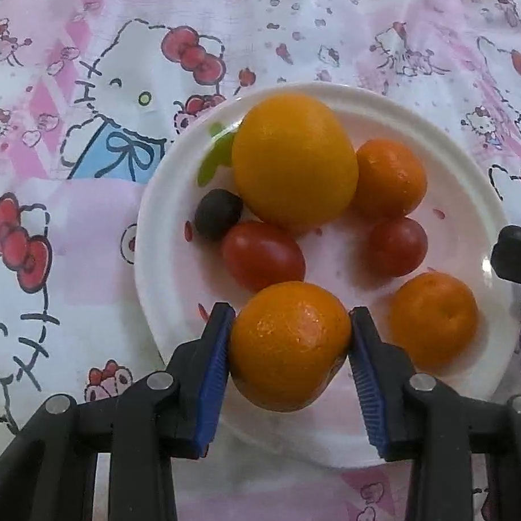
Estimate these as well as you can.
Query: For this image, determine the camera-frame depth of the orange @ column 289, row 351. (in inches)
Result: 3.7 inches
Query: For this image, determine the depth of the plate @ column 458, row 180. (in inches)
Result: 7.8 inches
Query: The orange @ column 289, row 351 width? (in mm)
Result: 35 millimetres
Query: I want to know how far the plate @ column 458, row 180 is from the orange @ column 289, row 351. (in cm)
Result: 16.0 centimetres
